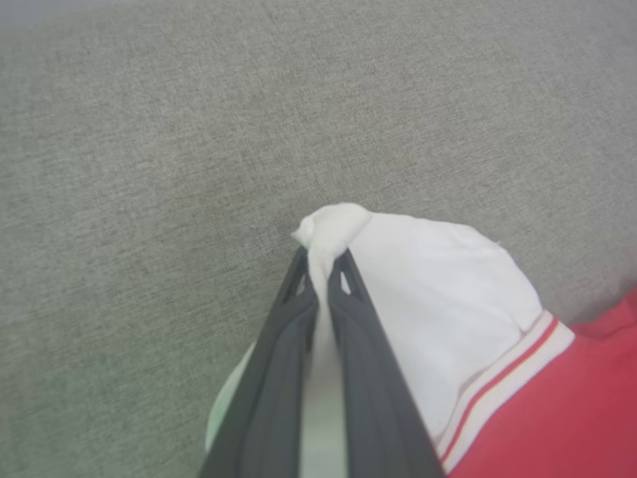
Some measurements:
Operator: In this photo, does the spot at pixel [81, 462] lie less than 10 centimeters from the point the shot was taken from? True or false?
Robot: false
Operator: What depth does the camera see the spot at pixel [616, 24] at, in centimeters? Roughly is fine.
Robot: 24 centimeters
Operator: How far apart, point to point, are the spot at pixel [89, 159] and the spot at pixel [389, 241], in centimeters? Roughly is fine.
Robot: 14 centimeters
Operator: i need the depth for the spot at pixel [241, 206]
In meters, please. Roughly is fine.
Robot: 0.15 meters
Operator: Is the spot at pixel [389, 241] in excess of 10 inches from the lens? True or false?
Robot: false
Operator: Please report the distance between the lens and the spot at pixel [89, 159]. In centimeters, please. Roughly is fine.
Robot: 14 centimeters
